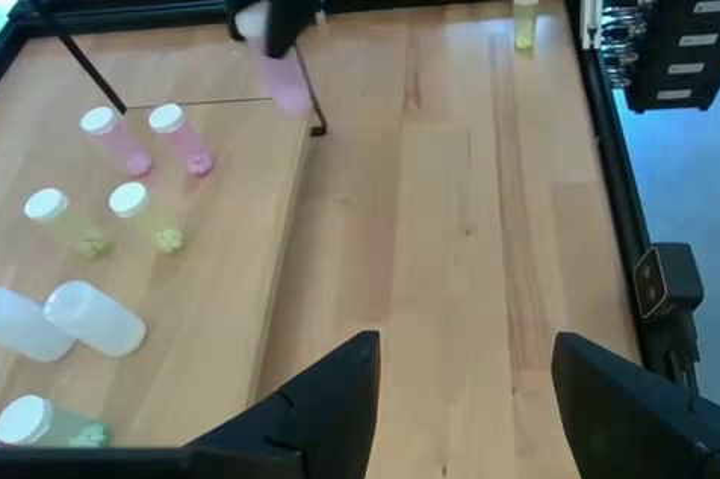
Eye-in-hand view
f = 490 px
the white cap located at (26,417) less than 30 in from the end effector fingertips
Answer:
Yes.
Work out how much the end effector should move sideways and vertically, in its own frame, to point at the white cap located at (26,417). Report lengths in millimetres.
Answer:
Go 233 mm left and 113 mm down.
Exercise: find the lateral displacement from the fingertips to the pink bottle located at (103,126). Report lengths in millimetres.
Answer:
271 mm left, approximately.
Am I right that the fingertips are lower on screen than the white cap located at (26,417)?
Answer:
No.
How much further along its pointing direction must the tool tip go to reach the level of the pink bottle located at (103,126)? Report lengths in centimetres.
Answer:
31.6 cm more.
